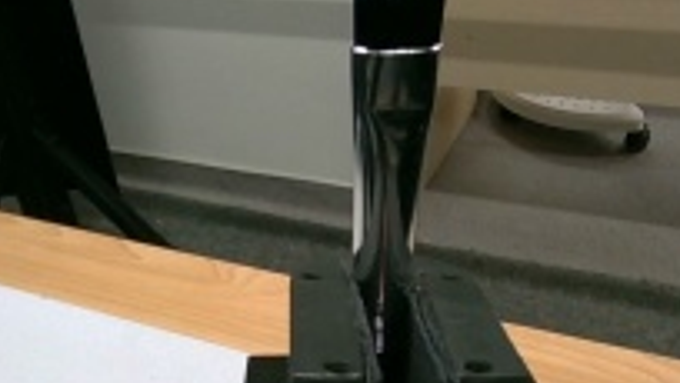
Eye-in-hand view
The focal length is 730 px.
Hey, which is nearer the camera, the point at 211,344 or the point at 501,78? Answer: point at 211,344
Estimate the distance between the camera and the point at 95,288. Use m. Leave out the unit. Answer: 0.51
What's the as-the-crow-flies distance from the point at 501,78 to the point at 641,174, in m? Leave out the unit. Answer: 0.52
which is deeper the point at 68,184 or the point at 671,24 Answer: point at 68,184
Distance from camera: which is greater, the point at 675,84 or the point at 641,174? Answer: point at 641,174
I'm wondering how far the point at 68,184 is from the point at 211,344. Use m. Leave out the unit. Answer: 1.32
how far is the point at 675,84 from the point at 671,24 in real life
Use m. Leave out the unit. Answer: 0.11
